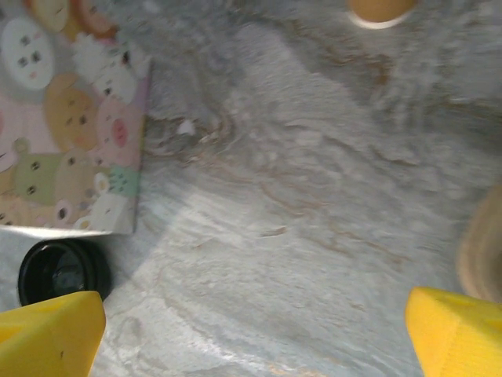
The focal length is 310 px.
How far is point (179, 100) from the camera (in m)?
0.342
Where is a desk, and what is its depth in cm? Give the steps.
Pixel: (274, 197)
Edges: (141, 188), (487, 188)
Apparent size = 487 − 141 = 346 px
Actual size ≈ 31.9 cm
Distance from the camera = focal length × actual size ÷ apparent size = 310 × 31.9 ÷ 346 = 28.6 cm
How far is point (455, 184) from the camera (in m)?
0.239
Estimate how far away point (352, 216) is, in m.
0.260
